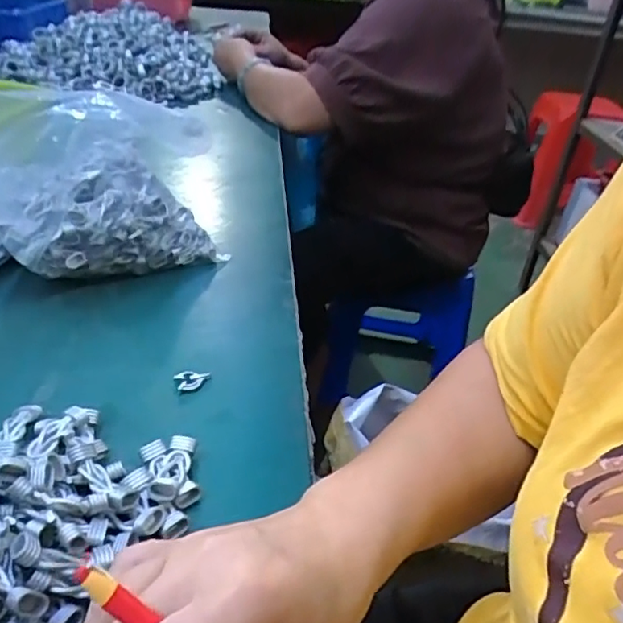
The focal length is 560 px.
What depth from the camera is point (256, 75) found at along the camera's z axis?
0.773 m

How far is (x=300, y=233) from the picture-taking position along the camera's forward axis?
3.190 ft

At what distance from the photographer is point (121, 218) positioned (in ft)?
1.446

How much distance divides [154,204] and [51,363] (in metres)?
0.154

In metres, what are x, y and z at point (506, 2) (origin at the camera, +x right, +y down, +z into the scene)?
(0.322, -0.510, 0.929)

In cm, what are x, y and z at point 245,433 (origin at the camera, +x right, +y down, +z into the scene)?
(-4.2, 7.7, 35.7)

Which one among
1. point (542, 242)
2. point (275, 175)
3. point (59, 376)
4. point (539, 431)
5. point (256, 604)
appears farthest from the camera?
point (542, 242)

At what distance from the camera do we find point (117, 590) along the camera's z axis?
19.2 centimetres

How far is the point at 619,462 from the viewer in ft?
0.646

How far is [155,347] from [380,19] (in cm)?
53.0

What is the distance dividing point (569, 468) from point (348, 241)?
83.3 cm

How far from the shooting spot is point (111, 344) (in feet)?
1.371

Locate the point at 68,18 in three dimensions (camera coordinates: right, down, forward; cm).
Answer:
(-40.1, -48.5, 93.2)

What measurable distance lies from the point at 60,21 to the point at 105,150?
2.098 feet

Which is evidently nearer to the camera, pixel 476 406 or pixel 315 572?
pixel 315 572

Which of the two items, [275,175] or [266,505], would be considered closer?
[266,505]

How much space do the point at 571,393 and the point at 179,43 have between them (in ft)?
2.763

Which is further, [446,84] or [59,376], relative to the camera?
[446,84]

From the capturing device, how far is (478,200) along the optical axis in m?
0.965

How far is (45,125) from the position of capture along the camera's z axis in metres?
0.426

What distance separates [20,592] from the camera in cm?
22.8

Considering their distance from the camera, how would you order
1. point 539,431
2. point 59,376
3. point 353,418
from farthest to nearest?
point 353,418, point 59,376, point 539,431

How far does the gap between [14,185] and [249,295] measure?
22.7cm
